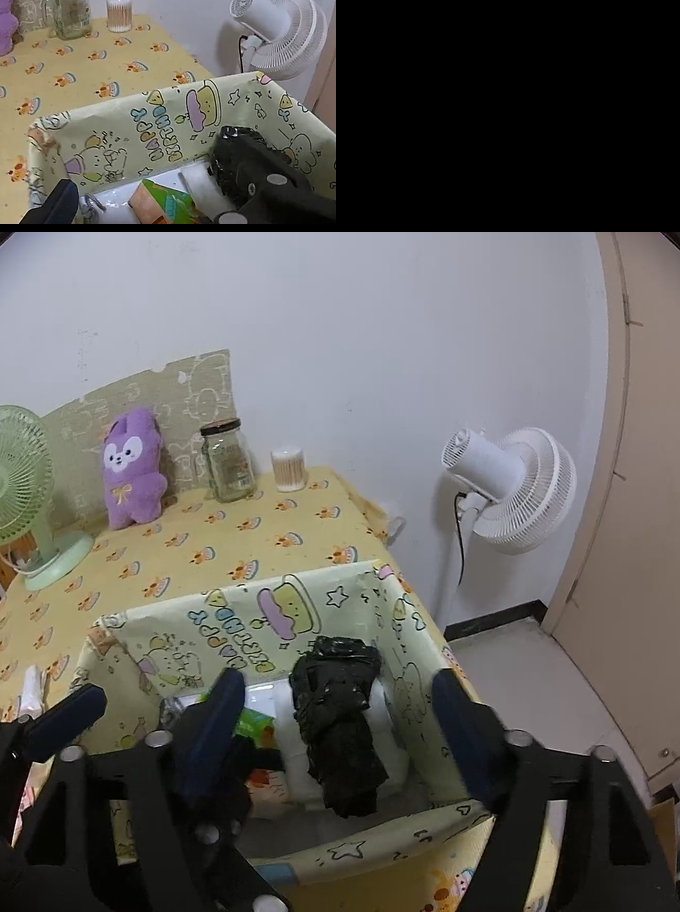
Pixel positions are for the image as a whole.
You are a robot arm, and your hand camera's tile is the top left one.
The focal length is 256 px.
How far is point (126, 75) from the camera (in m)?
0.385
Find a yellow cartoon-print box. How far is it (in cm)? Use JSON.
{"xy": [127, 123], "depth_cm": 17.6}
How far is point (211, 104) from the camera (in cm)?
20.2
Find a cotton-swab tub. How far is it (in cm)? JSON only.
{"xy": [119, 14], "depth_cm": 51.2}
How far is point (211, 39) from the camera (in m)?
0.791
